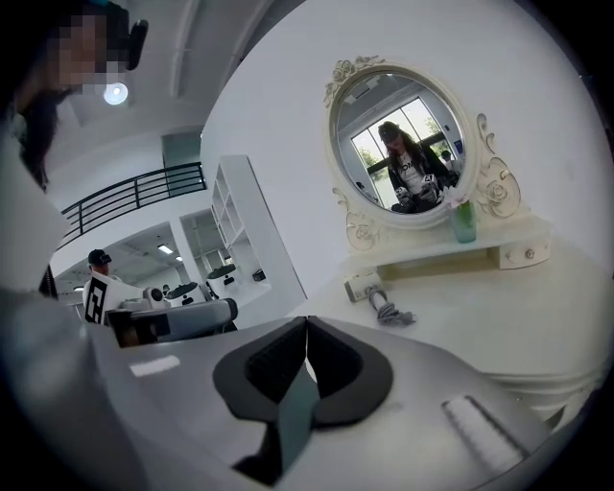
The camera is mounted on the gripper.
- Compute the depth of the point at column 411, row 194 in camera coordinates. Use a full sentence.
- Seen from the camera, the point at column 411, row 194 lies at a depth of 40.9 cm.
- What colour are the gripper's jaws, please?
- They are black.
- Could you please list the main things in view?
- A mirror, a dressing table, a vase, a corded item, shelves, a railing, people and a gripper.
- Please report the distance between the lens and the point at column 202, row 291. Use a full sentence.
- The depth at the point at column 202, row 291 is 226.3 cm.
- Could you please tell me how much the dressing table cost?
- Sorry, the photo can't tell me its price.
